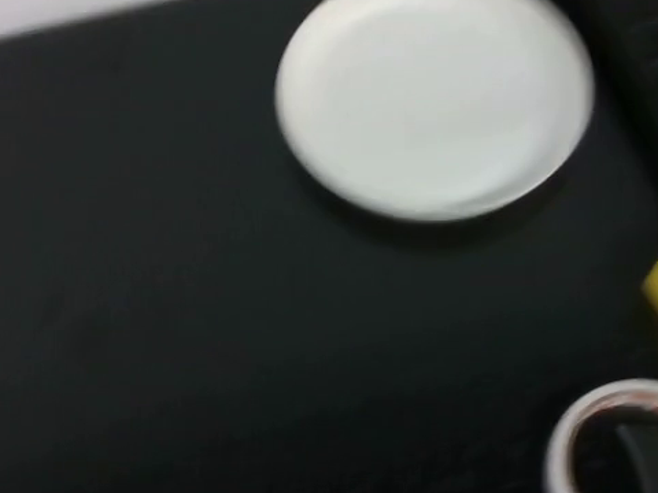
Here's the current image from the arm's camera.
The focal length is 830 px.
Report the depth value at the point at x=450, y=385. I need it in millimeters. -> 444
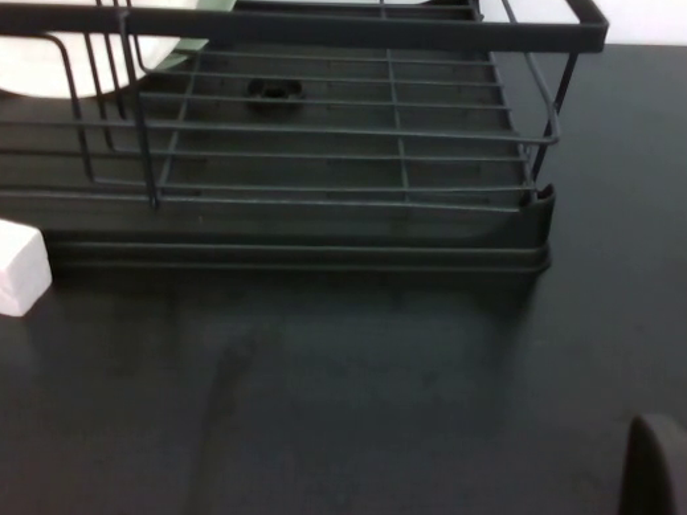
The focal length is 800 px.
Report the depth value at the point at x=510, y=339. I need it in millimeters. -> 400
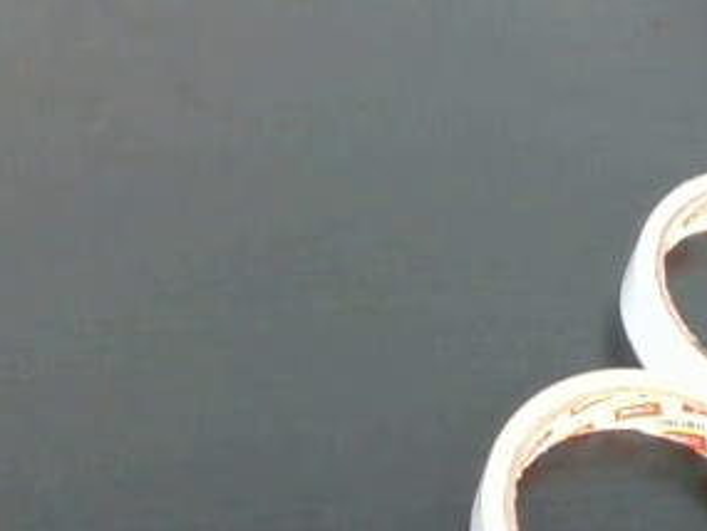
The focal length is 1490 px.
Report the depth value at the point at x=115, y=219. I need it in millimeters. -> 439
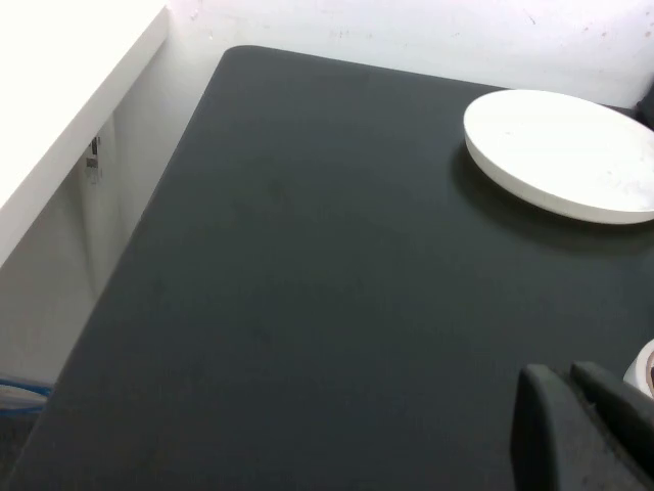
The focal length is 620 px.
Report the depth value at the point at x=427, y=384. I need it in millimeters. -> 331
